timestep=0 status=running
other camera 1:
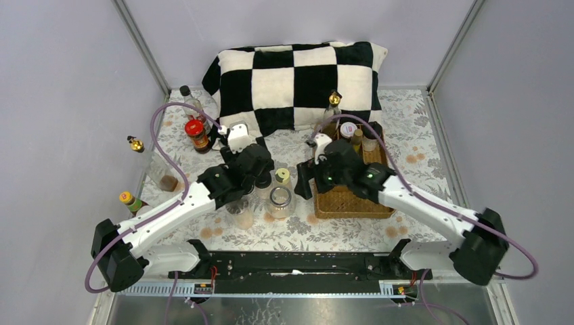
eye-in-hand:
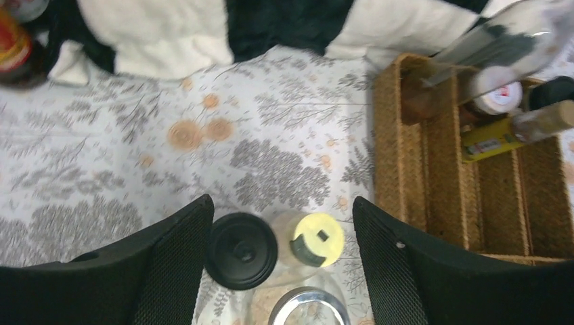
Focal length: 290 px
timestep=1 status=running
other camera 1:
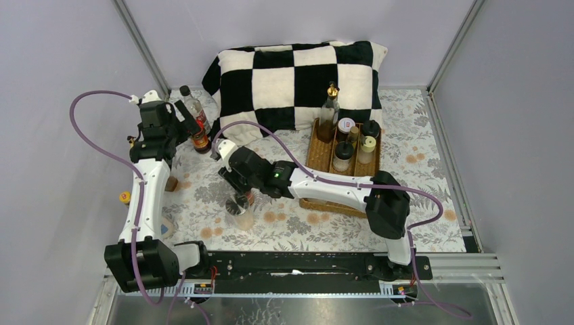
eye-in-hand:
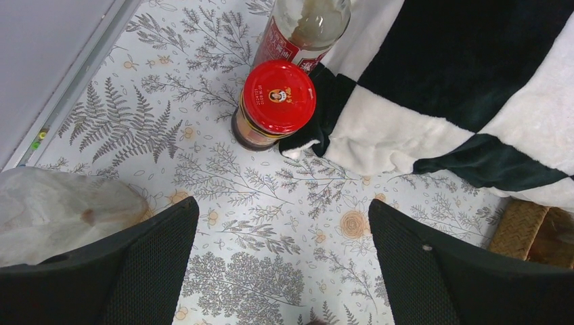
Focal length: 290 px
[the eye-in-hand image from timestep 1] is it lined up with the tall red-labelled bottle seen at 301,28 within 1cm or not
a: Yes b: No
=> b
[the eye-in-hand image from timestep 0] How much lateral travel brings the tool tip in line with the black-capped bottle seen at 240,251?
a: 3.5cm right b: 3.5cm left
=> b
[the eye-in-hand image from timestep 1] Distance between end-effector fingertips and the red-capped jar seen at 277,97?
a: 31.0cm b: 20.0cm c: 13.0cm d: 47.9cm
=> c
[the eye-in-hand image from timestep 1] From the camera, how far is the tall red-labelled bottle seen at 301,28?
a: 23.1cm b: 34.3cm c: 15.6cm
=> a
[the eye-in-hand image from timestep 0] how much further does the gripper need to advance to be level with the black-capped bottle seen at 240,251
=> 1.3cm
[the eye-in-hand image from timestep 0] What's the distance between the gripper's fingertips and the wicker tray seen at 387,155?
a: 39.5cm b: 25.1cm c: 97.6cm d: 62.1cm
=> b
